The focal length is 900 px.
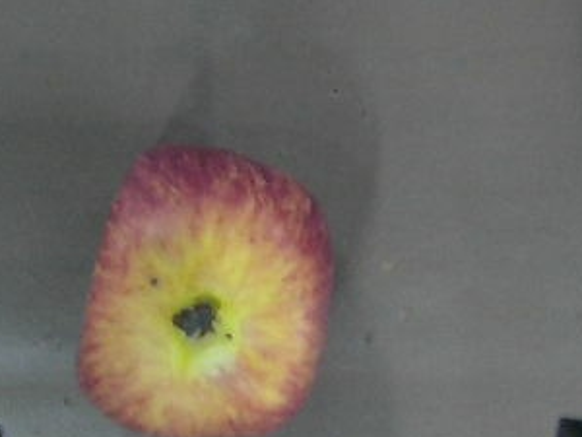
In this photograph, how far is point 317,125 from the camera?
0.254 meters

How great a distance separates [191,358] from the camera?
0.194 metres

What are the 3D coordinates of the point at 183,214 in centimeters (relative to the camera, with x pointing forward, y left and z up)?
(19.4, 2.3, 0.1)

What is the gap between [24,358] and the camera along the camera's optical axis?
0.252 m

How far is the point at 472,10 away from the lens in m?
0.256

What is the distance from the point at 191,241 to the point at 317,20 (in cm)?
8.9

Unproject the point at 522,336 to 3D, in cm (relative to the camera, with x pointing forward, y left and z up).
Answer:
(26.6, -6.5, -3.3)

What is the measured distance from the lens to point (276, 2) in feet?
0.820

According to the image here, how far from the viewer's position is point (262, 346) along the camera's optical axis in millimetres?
195

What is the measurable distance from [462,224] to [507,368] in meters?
0.042

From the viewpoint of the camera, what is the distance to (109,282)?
0.193 m

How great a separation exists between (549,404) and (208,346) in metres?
0.119

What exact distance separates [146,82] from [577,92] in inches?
4.78

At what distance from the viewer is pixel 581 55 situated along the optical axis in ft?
0.853

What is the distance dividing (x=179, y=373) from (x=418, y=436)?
3.79 inches

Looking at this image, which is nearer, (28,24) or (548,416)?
(28,24)

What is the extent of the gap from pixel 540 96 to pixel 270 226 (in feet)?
0.341

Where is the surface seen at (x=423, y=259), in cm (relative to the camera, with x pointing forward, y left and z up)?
(26.1, -3.7, -1.1)

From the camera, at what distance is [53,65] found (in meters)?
0.245

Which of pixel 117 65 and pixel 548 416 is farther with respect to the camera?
pixel 548 416
